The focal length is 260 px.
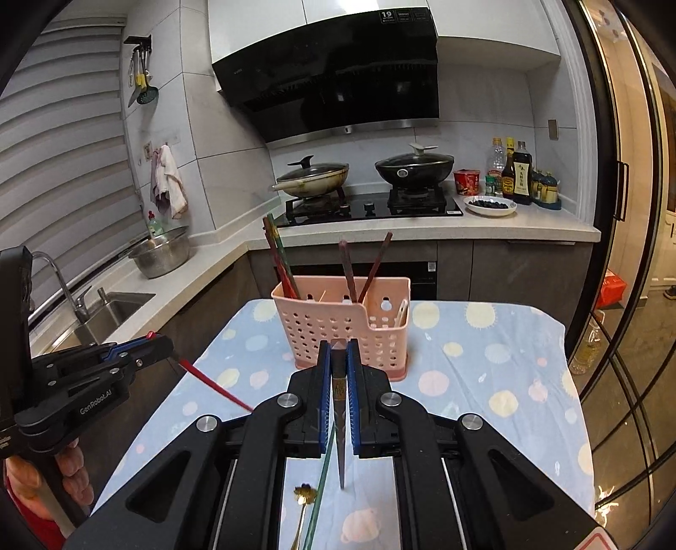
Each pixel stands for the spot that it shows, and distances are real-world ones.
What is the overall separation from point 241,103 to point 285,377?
1.13 m

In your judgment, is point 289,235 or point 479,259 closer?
point 479,259

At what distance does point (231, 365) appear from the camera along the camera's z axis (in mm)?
446

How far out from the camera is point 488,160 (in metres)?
1.04

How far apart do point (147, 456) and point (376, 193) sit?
130.9 centimetres

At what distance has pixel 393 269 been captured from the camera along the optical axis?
0.87 m

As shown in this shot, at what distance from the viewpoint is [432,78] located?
77.5cm

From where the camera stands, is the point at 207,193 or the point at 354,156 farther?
the point at 354,156

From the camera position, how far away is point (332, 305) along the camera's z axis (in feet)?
1.06

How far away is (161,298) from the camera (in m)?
0.62

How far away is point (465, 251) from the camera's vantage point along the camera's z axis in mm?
764

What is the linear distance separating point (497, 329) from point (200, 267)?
0.84 meters

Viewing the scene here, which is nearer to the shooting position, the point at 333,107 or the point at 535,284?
the point at 535,284

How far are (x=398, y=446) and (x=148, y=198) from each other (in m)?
1.37

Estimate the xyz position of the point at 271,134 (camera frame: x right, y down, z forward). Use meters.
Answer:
(-0.357, -0.780, 1.174)

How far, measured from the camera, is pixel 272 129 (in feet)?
3.73

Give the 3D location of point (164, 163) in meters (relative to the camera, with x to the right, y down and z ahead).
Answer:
(-0.714, -0.495, 0.808)

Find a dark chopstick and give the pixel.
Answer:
(338, 389)
